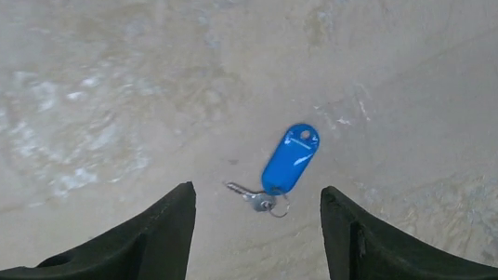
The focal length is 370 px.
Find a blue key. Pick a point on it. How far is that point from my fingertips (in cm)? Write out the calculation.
Where the fingertips would meet: pixel (256, 197), depth ≈ 15.0 cm
Blue key: pixel (300, 143), depth ≈ 21.6 cm
Ahead = object depth - fingertip depth = 21.6 - 15.0 = 6.6 cm
Right of the fingertips ≈ 2.5 cm
Down from the fingertips ≈ -2.5 cm
Straight-line distance = √(ahead² + right² + down²) = √(6.6² + 2.5² + (-2.5)²) = 7.5 cm
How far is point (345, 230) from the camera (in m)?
0.111
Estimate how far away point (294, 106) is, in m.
0.211
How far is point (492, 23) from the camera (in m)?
0.202
